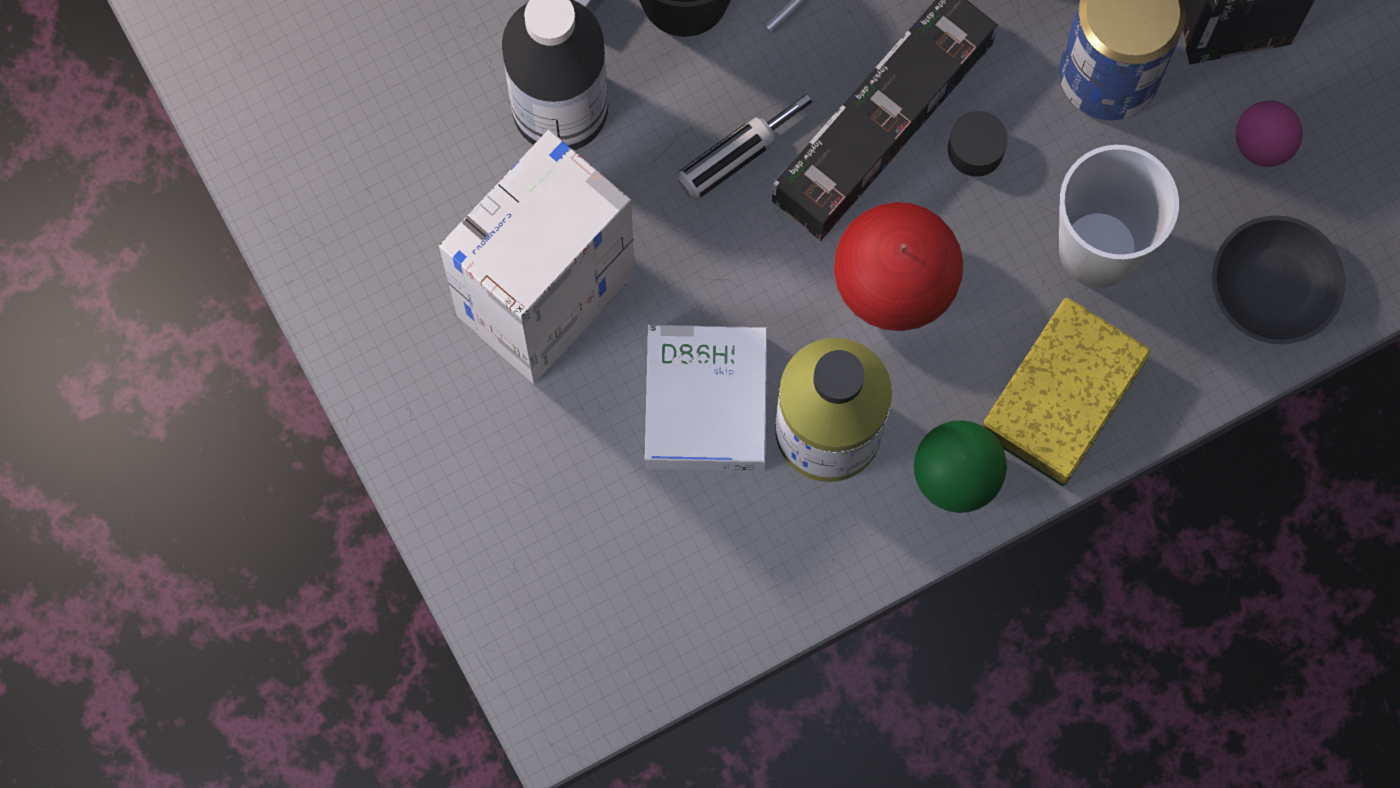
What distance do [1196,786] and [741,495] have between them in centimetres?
90.8

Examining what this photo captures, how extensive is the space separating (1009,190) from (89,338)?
109.9cm

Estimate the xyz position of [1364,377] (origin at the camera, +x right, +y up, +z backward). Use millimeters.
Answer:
(590, 15, -2977)

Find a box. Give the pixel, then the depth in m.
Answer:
(540, 256), 1.986 m

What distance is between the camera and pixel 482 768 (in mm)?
2894

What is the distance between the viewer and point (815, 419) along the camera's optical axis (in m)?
2.018

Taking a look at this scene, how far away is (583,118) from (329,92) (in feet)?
0.592

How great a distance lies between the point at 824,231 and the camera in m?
2.150

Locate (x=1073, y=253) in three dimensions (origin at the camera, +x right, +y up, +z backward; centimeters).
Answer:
(23.3, 8.8, -209.5)

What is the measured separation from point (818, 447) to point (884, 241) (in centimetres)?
14.4

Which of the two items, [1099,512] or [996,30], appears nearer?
[996,30]

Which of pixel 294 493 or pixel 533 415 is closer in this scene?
pixel 533 415

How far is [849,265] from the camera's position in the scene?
2.098m

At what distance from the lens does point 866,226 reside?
2099mm

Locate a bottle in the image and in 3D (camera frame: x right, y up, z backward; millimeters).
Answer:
(556, 71), at (-88, 197, -2046)

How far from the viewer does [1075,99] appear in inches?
85.50

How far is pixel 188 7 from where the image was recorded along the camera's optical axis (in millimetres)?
2200

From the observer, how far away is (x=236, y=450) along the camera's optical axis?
2.957 meters
